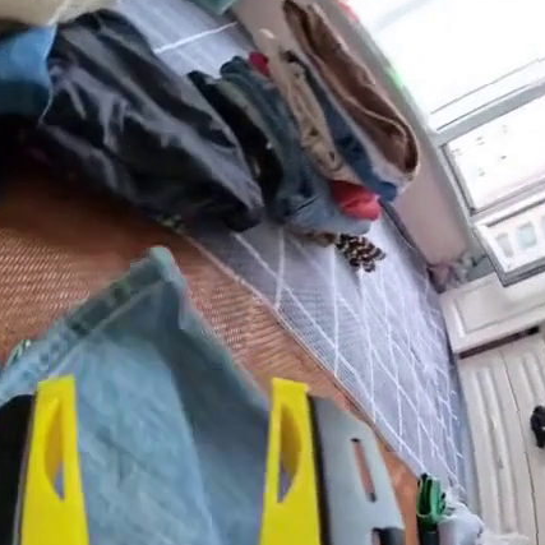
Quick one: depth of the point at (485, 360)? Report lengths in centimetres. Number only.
230.6
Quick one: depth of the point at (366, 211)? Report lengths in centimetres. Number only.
92.5
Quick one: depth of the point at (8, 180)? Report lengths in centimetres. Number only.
30.9
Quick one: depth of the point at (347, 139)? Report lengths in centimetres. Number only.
72.4
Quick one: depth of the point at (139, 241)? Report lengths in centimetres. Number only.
43.4
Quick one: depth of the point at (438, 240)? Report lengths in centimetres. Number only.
290.7
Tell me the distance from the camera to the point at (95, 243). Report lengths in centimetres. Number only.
37.1
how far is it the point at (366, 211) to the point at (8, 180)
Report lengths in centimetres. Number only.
79.6
